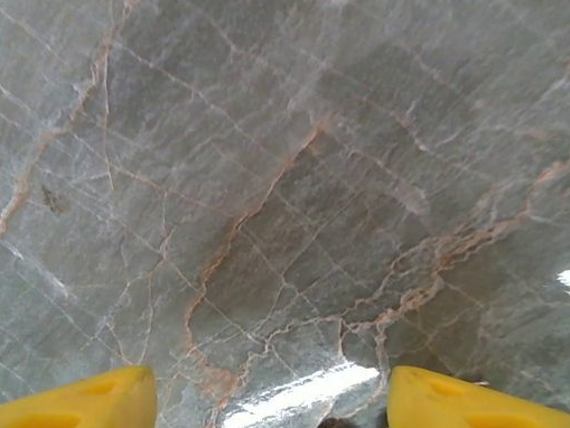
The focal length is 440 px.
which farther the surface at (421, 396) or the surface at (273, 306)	the surface at (273, 306)
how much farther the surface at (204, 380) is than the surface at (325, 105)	0.8 inches
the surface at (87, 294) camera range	4.4 inches
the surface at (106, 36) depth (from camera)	3.8 inches
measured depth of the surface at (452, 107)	3.3 inches
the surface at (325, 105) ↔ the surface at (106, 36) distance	2.0 inches
